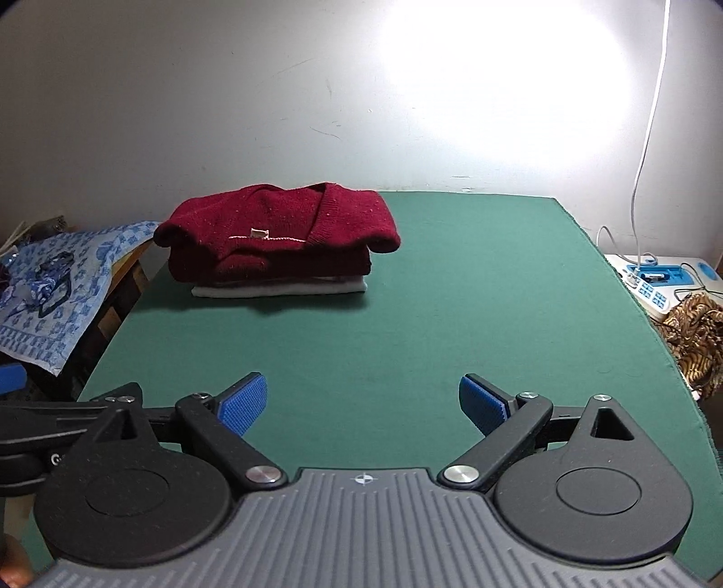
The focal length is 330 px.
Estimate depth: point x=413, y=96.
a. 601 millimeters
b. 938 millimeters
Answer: a
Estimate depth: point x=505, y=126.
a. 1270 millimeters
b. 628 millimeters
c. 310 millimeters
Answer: b
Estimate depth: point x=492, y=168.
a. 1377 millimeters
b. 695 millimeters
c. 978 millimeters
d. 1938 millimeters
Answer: b
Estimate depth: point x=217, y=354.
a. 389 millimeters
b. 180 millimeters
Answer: a
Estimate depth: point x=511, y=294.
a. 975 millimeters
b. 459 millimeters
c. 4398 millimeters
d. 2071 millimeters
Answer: b
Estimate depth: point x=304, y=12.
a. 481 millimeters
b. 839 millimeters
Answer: a
